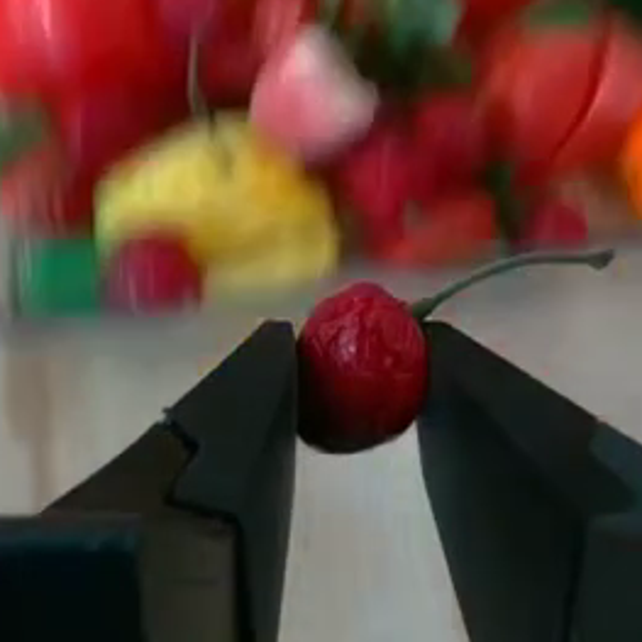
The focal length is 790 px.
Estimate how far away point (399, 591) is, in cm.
19.6
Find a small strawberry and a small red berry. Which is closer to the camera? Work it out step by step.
Small strawberry: pixel (155, 281), depth ~ 16.1 cm
Small red berry: pixel (360, 342), depth ~ 9.6 cm
Compare the depths: 9.6 < 16.1
Closer: small red berry
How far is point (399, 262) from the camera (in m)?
0.190
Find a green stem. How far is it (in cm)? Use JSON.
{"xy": [594, 257], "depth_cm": 21.9}
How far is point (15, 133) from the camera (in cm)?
20.2
